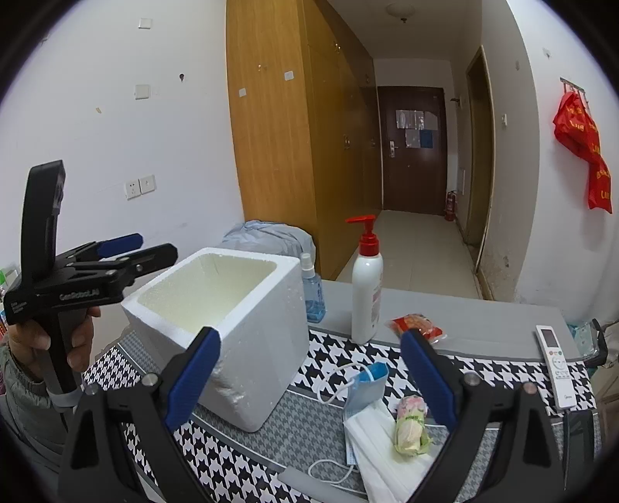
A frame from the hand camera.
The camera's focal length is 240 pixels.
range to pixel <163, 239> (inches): 43.9
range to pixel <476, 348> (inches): 11.9
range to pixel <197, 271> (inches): 13.0
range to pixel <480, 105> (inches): 60.3
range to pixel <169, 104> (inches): 36.0
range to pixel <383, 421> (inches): 8.5
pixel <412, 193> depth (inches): 131.9
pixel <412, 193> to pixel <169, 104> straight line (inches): 134.0
